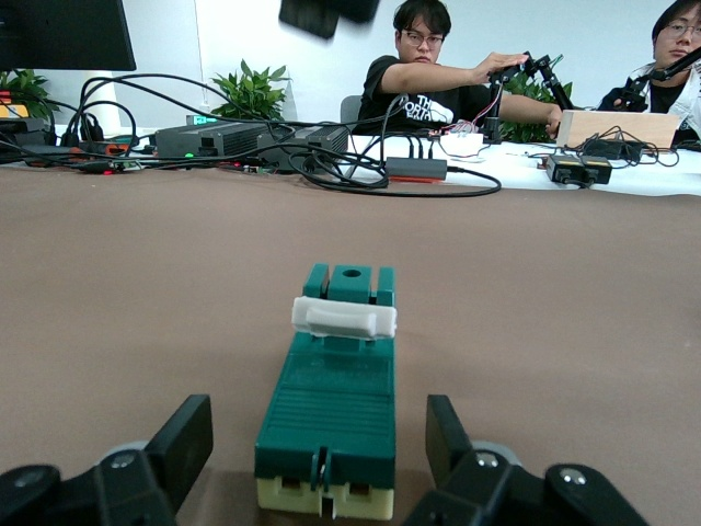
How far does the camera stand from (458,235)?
1.343 feet

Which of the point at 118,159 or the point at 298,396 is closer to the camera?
the point at 298,396

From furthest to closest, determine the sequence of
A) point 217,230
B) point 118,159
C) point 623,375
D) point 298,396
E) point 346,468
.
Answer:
point 118,159
point 217,230
point 623,375
point 298,396
point 346,468

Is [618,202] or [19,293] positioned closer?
[19,293]

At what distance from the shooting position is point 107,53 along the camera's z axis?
0.73 m

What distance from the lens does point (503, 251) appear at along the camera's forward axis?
1.217ft

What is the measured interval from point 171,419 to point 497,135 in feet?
4.01

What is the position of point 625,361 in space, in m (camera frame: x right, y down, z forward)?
(0.146, 0.050, 0.225)

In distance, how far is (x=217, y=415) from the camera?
182 mm

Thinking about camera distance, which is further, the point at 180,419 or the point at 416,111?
the point at 416,111

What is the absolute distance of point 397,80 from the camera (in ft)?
4.89

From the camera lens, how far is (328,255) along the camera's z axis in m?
0.35

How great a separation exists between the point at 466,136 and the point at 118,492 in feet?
3.40

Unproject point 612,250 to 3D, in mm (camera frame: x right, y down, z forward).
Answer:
(234, -16, 380)

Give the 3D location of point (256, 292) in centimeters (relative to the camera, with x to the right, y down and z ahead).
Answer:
(-6.6, 1.6, 29.0)

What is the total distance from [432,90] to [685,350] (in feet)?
4.50

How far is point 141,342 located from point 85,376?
0.03m

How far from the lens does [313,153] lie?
59.7 centimetres

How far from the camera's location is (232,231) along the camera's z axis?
402mm

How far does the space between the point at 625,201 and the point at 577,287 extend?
0.33 meters

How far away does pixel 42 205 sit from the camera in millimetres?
466

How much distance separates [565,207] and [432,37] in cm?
147.2

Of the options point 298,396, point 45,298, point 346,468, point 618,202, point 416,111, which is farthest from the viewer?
point 416,111
